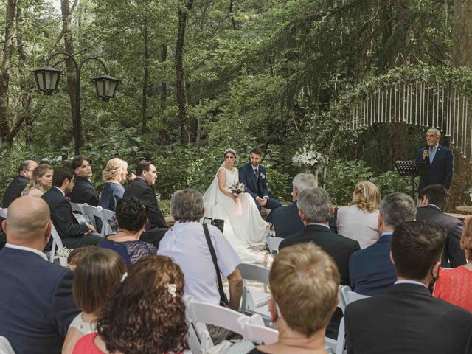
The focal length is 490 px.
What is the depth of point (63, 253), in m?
5.586
